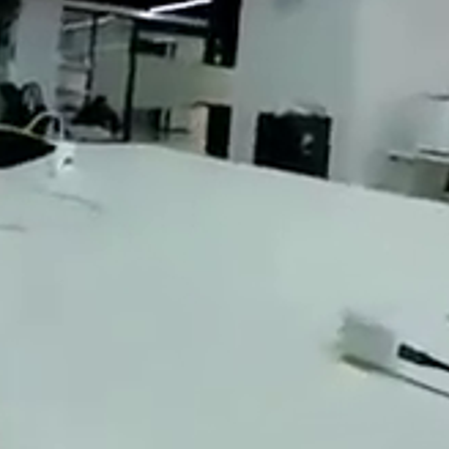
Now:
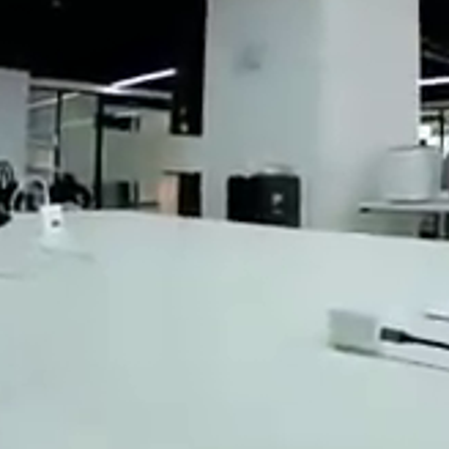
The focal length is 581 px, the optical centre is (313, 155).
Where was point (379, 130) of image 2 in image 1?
[415, 75]
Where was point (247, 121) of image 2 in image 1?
[282, 58]
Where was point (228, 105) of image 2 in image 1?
[264, 40]
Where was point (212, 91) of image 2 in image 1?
[248, 25]
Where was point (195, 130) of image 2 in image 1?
[229, 62]
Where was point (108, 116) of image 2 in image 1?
[143, 41]
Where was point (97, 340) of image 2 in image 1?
[83, 328]
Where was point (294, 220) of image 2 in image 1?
[322, 165]
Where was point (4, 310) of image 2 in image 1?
out of view
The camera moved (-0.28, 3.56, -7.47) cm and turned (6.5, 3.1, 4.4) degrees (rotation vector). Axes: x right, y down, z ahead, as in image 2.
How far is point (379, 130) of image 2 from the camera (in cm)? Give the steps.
Same point in image 1: (415, 75)
Lens distortion: small
Corrected for the turn = (415, 75) rotated by (-6.5, -3.1, -4.4) degrees = (378, 135)
Disparity in y = 135 − 130 = 5 px, too small to triangulate
Estimated depth ≈ 358.7 cm
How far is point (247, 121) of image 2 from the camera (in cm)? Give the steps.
Same point in image 1: (282, 58)
Lens distortion: small
Corrected for the turn = (282, 58) rotated by (-6.5, -3.1, -4.4) degrees = (246, 128)
Disparity in y = 128 − 121 = 7 px, too small to triangulate
Estimated depth ≈ 361.6 cm
